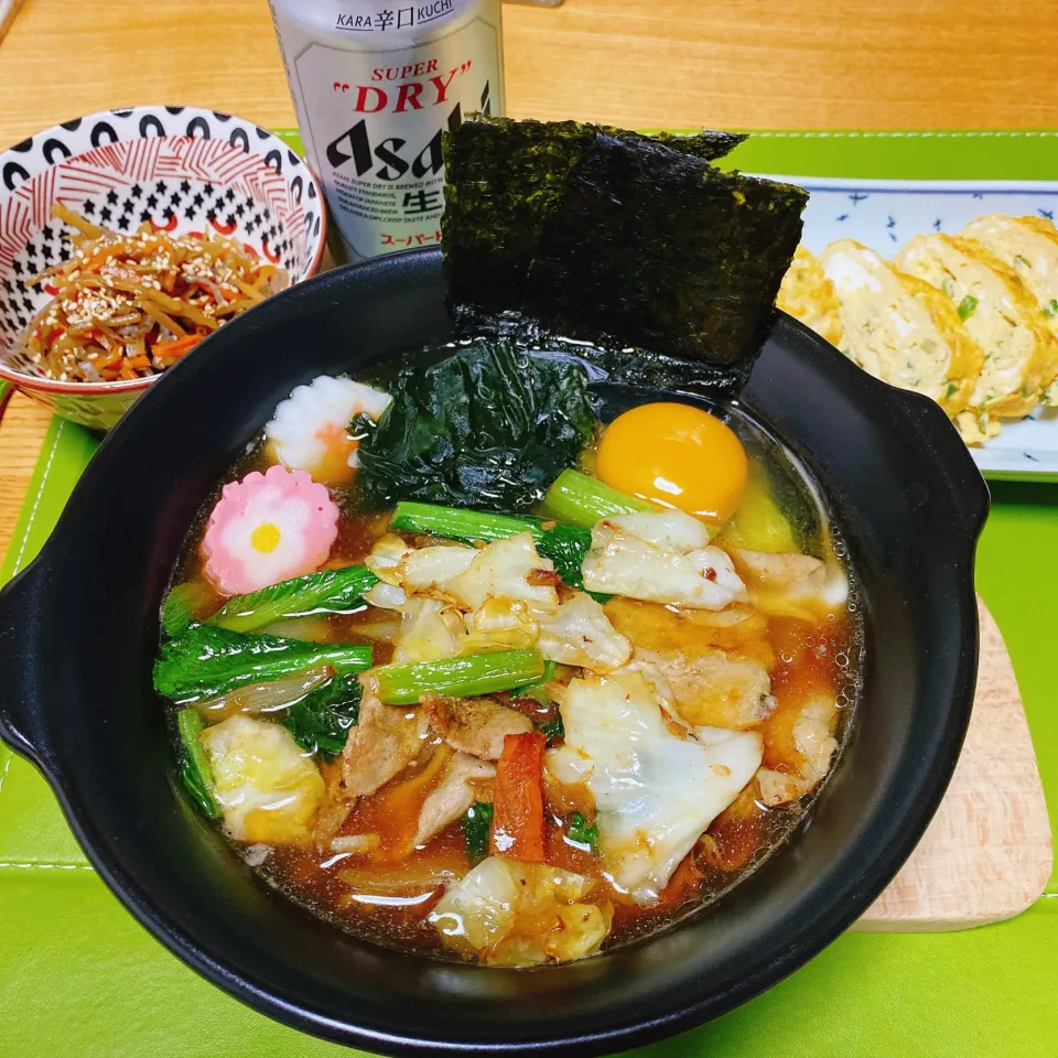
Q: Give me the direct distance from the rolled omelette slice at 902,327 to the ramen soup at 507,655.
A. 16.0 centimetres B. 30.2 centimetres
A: A.
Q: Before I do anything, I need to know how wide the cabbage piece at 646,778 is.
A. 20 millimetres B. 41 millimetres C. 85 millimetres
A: B.
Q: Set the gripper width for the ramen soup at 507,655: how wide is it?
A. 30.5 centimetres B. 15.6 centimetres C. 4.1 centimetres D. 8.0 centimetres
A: B.
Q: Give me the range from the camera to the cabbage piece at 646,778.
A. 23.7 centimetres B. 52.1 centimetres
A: A.
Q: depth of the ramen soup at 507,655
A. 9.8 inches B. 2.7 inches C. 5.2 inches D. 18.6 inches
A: A.
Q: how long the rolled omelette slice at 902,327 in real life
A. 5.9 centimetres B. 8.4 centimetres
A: A.
